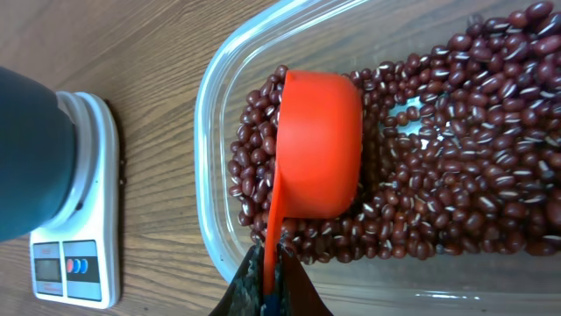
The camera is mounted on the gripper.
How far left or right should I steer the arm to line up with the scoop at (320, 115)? right: 1.4 centimeters
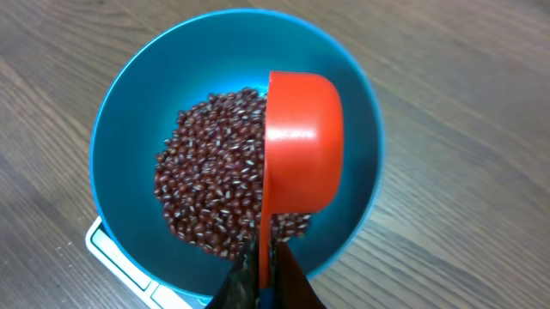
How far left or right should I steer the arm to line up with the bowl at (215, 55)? left: 4.3 centimeters
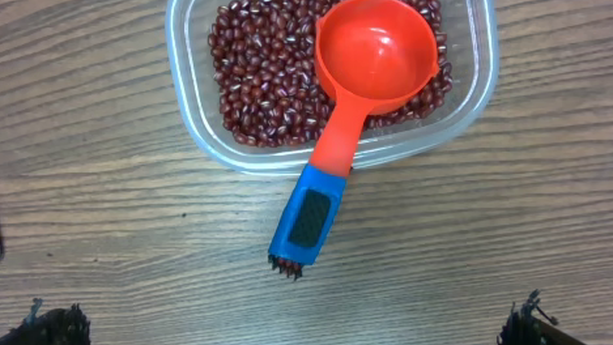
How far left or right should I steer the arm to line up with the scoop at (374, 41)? right: 4.3 centimeters
